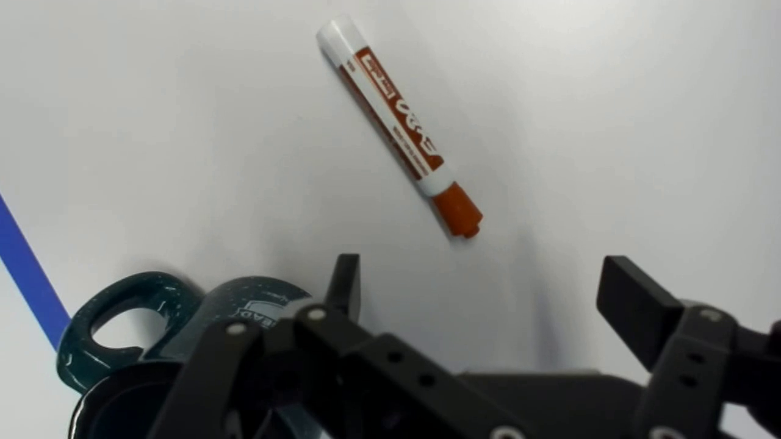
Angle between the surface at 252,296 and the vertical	1 deg
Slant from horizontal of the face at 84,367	34 deg
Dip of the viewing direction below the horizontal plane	71 deg
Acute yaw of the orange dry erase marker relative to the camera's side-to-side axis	54 deg
